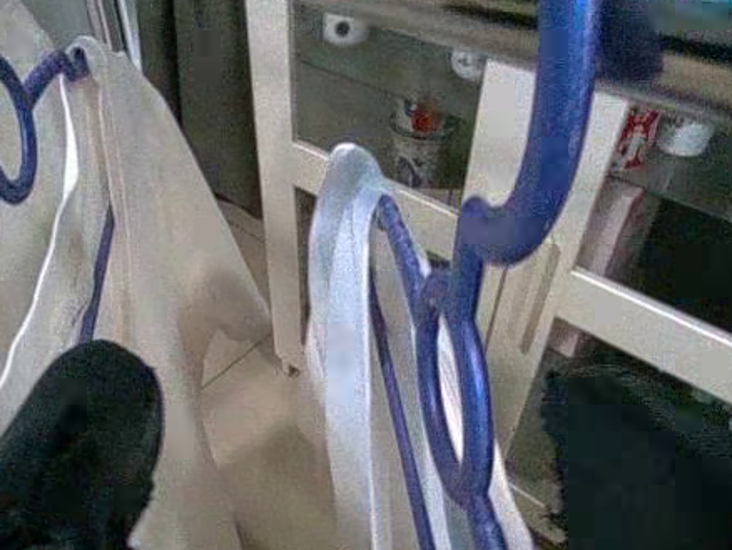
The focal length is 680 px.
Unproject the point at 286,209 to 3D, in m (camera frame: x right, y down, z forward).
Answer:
(-0.106, -0.085, 0.893)

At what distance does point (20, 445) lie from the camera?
0.066m

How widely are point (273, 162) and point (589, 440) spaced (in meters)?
0.805

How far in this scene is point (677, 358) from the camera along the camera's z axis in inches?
25.68

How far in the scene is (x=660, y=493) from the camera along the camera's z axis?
0.255ft

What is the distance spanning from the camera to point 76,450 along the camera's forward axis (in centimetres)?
7.1

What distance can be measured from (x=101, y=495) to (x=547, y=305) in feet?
2.144

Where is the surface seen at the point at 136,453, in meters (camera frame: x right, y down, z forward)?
(-0.030, 0.023, 0.085)

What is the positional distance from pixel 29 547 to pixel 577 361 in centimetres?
72.1

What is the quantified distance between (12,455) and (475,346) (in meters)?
0.084

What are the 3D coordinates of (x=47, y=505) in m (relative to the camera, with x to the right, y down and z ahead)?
(-0.032, 0.023, 0.063)

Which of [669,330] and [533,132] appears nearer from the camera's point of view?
[533,132]

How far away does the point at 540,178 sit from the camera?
0.276 feet

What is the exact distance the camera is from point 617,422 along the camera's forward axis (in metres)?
0.089

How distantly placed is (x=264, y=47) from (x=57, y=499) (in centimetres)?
78.7

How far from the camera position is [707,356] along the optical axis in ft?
2.091

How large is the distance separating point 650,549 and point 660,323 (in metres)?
0.616

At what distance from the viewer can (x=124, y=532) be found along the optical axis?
78 millimetres

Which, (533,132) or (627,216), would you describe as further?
(627,216)

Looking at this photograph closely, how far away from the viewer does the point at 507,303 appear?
28.16 inches
